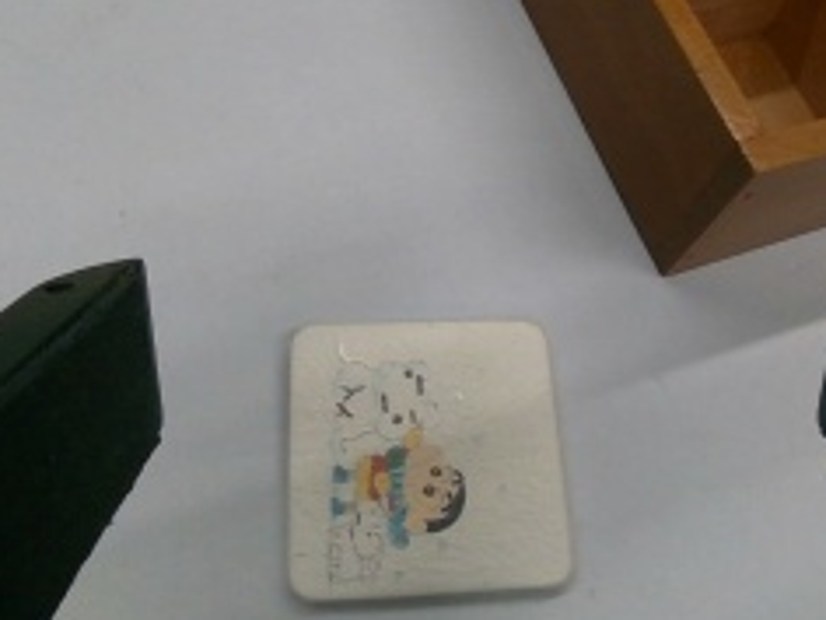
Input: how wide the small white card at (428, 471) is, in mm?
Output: 57 millimeters
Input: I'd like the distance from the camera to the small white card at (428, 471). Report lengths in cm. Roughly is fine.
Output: 16 centimeters
